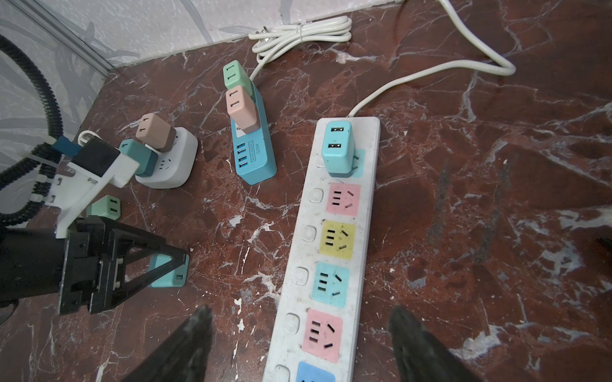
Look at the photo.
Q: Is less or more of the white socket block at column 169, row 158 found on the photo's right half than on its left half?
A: less
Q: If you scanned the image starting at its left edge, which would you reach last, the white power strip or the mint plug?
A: the white power strip
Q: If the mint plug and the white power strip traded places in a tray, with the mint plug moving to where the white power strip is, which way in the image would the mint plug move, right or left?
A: right
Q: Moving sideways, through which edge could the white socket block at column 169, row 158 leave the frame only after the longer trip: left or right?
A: right
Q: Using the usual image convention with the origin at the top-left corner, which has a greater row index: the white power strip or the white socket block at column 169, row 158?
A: the white power strip
